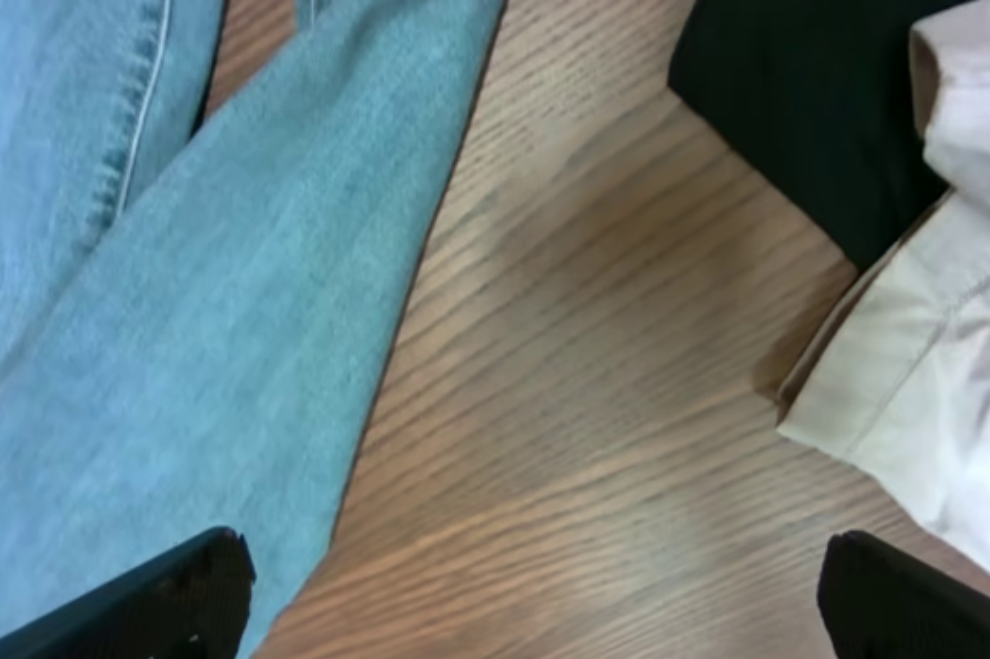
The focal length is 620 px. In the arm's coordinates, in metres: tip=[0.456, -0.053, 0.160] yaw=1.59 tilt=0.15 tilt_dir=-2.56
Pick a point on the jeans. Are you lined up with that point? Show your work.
Jeans: pixel (172, 272)
Where the gripper would land: (568, 301)
Gap right in the picture ≈ -0.167 m
Gap up in the picture ≈ 0.010 m
Picture right, in the arm's axes = (cos(yaw), sin(yaw)) = (cos(1.59), sin(1.59)) = (-0.019, 1.000)
Picture up, in the arm's axes = (-sin(yaw), cos(yaw)) = (-1.000, -0.019)
Move = gap right × picture right + gap up × picture up = -0.167 × (-0.019, 1.000) + 0.010 × (-1.000, -0.019) = (-0.007, -0.167) m
Goal = tip + move = (0.456, -0.053) + (-0.007, -0.167) = (0.449, -0.220) m
Length of the move = √((-0.007)² + (-0.167)²) = 0.167 m
Lined up (within 0.02 m)? 0.167 ≥ 0.02, so no
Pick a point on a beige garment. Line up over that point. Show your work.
Beige garment: pixel (970, 380)
Where the gripper would land: (568, 301)
Gap right in the picture ≈ 0.146 m
Gap up in the picture ≈ -0.018 m
Picture right, in the arm's axes = (cos(yaw), sin(yaw)) = (cos(1.59), sin(1.59)) = (-0.019, 1.000)
Picture up, in the arm's axes = (-sin(yaw), cos(yaw)) = (-1.000, -0.019)
Move = gap right × picture right + gap up × picture up = 0.146 × (-0.019, 1.000) + (-0.018) × (-1.000, -0.019) = (0.015, 0.146) m
Goal = tip + move = (0.456, -0.053) + (0.015, 0.146) = (0.471, 0.093) m
Length of the move = √(0.015² + 0.146²) = 0.147 m
Lined up already (within 0.02 m)? 0.147 ≥ 0.02, so no
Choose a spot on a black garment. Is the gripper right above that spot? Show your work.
Black garment: pixel (790, 67)
Where the gripper would land: (568, 301)
Gap right in the picture ≈ 0.074 m
Gap up in the picture ≈ 0.088 m
Picture right, in the arm's axes = (cos(yaw), sin(yaw)) = (cos(1.59), sin(1.59)) = (-0.019, 1.000)
Picture up, in the arm's axes = (-sin(yaw), cos(yaw)) = (-1.000, -0.019)
Move = gap right × picture right + gap up × picture up = 0.074 × (-0.019, 1.000) + 0.088 × (-1.000, -0.019) = (-0.089, 0.072) m
Goal = tip + move = (0.456, -0.053) + (-0.089, 0.072) = (0.367, 0.019) m
Length of the move = √((-0.089)² + 0.072²) = 0.114 m
Lined up (within 0.02 m)? 0.114 ≥ 0.02, so no
